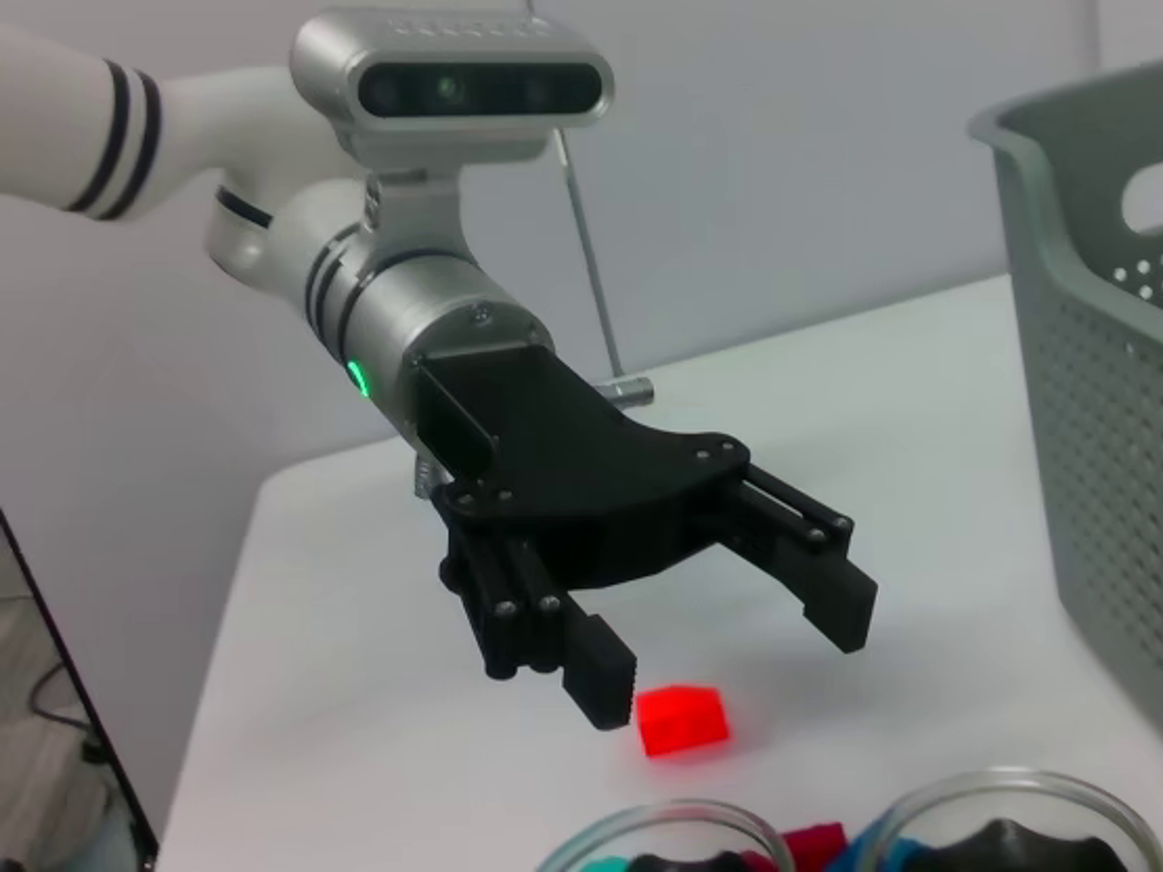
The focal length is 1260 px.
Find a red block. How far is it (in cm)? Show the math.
Position in the image: (682, 717)
Opposite edges: (637, 726), (725, 712)
Span in the image = √((725 − 637)² + (726 − 712)²) = 89 px
Real span ≈ 3.3 cm
Distance from the camera = focal length × real span ÷ span in the image = 1260 × 3.3 ÷ 89 = 46.7 cm
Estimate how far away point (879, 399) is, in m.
0.723
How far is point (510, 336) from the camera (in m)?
0.443
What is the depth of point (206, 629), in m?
0.866
